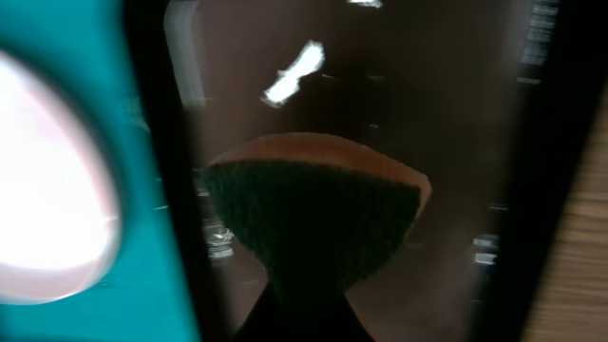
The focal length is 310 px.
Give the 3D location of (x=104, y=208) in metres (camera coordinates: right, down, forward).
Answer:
(-0.135, 0.027, 0.211)

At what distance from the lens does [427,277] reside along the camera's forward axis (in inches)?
7.86

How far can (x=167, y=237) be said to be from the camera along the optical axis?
0.705 feet

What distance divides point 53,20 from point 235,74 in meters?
0.10

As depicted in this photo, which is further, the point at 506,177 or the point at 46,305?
the point at 46,305

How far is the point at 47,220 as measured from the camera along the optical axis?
22.2 centimetres

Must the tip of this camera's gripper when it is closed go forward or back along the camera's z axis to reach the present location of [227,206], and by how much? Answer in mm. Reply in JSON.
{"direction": "back", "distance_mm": 18}

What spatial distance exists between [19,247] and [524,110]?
0.35m

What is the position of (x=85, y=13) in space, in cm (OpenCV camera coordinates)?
(-11.4, -8.3, 16.1)

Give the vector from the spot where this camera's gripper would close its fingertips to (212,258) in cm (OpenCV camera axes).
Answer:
(-6.2, 2.8, 12.2)

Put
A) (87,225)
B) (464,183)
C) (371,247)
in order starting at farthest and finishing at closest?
(87,225) → (464,183) → (371,247)

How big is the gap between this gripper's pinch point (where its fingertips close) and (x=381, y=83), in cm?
10.7

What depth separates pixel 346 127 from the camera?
0.17 m

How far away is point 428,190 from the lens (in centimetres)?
17.4

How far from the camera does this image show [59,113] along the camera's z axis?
0.19 metres

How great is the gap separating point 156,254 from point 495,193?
22.4 cm

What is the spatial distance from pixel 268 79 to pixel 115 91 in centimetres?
9.1

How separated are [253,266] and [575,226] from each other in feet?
0.65

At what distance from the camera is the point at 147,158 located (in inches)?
7.54

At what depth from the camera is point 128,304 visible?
249 mm

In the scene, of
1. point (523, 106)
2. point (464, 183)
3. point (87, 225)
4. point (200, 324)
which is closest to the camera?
point (523, 106)

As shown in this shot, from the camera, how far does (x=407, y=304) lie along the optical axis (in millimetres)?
211

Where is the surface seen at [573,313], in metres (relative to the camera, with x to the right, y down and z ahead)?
(0.175, 0.092, 0.197)

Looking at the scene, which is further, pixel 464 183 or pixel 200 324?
pixel 200 324

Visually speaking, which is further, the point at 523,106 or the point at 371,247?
the point at 523,106

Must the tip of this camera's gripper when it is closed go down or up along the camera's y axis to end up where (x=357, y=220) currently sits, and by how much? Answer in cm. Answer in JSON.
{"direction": "up", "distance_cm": 2.3}

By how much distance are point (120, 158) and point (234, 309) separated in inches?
5.38
